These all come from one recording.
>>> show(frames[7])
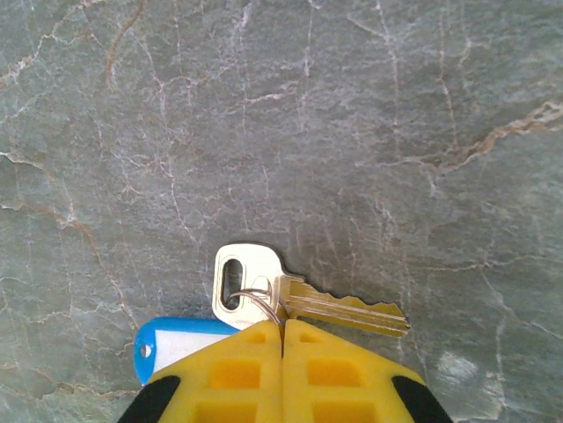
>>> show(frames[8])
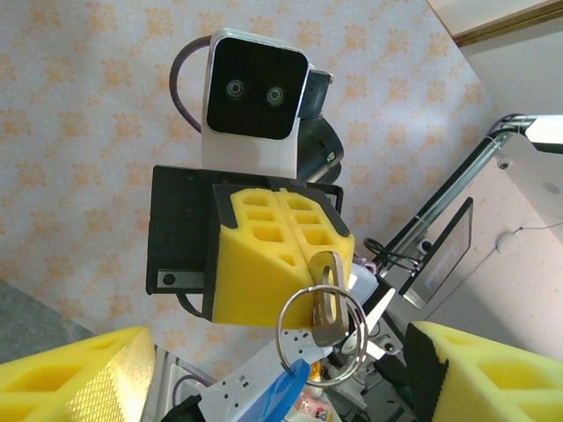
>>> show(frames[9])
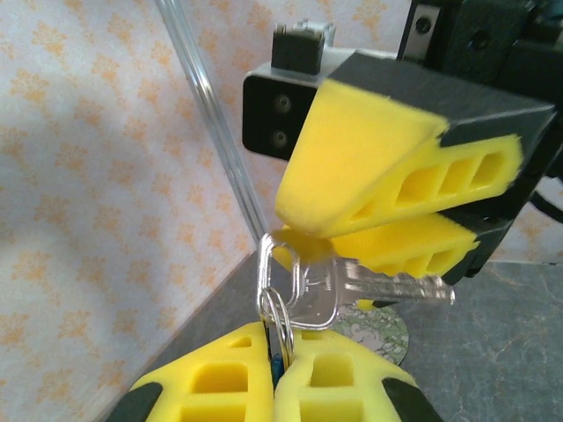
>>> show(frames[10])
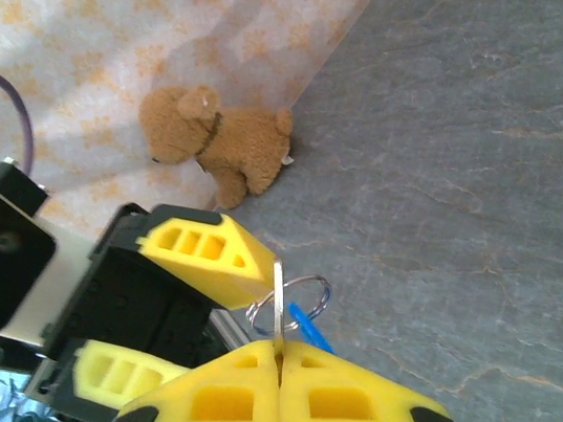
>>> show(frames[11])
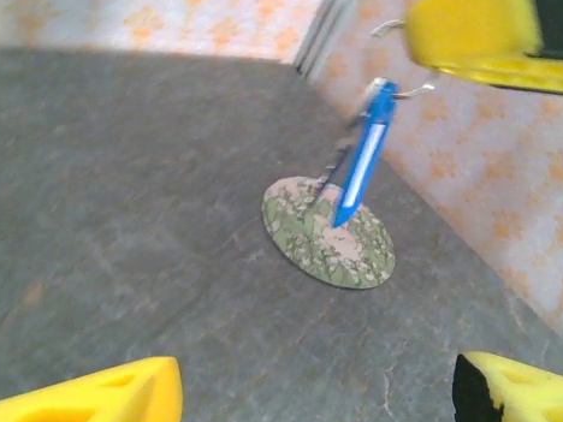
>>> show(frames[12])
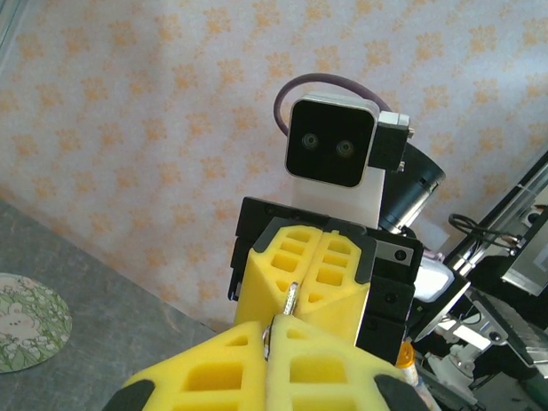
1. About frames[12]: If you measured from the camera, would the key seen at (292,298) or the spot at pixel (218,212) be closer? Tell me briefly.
The key seen at (292,298), it seems.
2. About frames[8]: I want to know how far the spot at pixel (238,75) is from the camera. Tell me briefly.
Approximately 0.15 m.
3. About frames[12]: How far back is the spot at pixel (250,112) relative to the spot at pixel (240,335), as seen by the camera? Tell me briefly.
About 0.62 m further away.
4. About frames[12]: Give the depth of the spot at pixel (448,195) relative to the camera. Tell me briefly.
Maybe 0.73 m.
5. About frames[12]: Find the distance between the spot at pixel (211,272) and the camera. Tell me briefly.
That's 0.80 m.
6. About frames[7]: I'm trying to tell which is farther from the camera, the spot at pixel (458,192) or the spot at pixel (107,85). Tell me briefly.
Looks like the spot at pixel (107,85).
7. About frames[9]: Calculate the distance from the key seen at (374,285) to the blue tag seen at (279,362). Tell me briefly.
Estimated: 0.04 m.
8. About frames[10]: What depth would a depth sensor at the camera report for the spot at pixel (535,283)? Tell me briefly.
Roughly 0.38 m from the viewpoint.
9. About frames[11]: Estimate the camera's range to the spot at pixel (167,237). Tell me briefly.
0.46 m from the camera.
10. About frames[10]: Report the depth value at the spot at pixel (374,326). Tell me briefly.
0.46 m from the camera.
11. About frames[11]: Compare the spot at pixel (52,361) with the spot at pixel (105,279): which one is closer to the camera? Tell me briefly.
The spot at pixel (52,361) is closer.
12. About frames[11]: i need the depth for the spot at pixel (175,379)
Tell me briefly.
The depth is 0.09 m.
